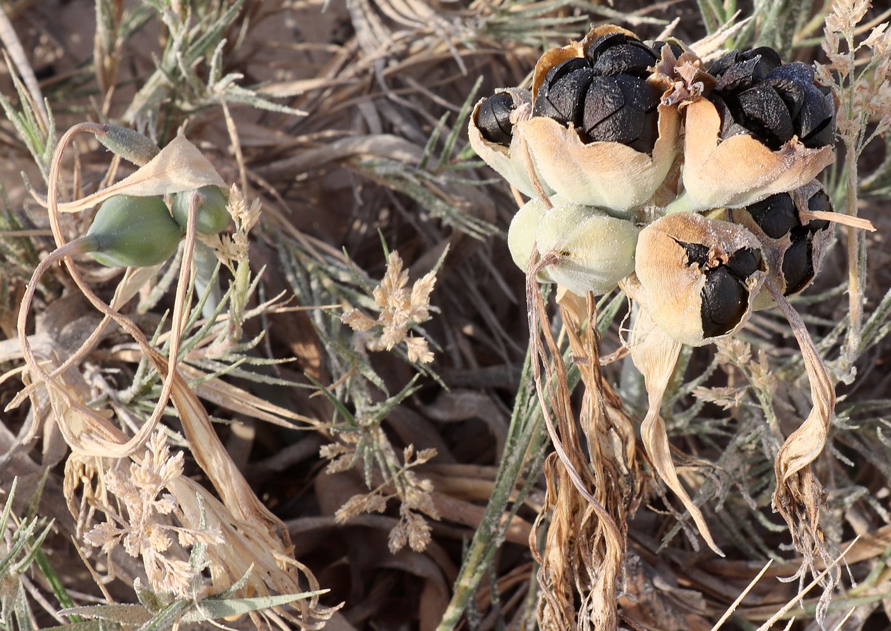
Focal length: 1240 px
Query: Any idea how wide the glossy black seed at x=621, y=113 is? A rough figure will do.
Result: 10 millimetres
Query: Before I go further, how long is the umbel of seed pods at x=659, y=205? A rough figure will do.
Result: 56 millimetres
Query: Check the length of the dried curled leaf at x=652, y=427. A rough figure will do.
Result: 43 millimetres
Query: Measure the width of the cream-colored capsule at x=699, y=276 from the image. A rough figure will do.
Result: 19 millimetres
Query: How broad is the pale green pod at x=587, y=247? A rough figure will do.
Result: 16 millimetres
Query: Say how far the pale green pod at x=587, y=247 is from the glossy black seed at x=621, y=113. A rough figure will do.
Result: 21 millimetres
